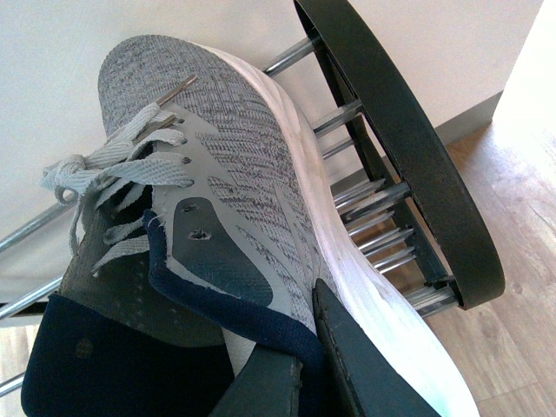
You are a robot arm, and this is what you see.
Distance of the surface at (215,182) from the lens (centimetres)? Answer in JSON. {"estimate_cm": 10.0}
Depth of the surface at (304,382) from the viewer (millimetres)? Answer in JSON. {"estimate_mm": 66}
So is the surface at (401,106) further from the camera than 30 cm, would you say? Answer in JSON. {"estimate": false}
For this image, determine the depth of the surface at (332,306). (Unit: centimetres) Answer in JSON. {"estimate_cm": 8.1}
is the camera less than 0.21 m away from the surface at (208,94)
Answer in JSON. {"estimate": true}
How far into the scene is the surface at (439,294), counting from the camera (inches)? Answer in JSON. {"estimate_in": 6.4}
